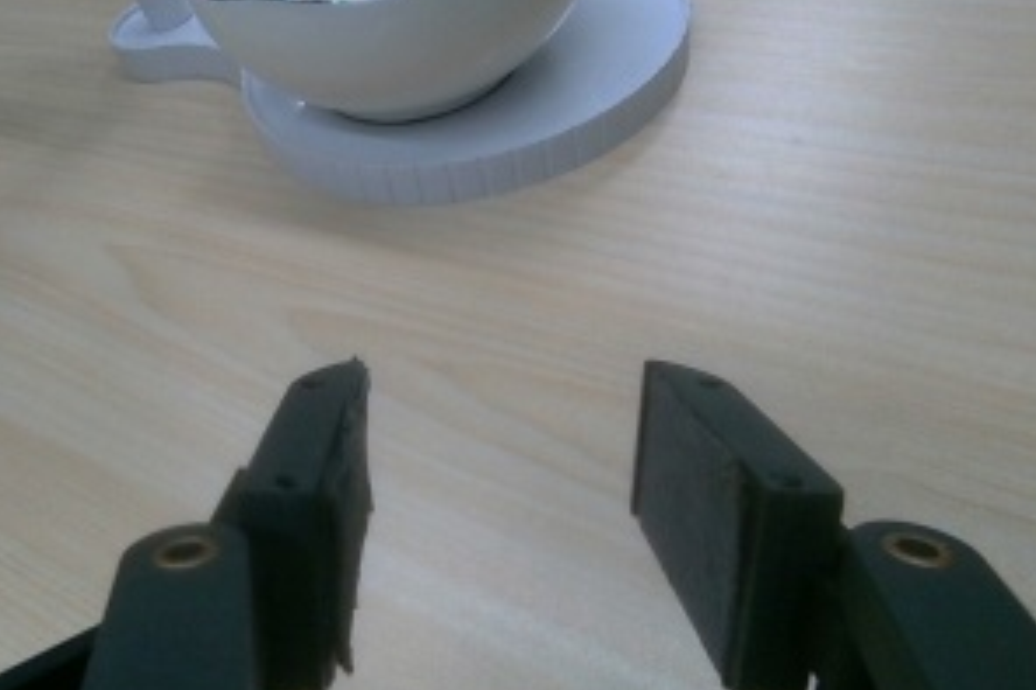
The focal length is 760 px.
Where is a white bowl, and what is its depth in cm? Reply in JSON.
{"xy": [393, 50], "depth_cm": 20.5}
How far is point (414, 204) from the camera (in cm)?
24.8
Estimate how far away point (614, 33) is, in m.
0.26
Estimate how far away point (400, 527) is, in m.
0.18
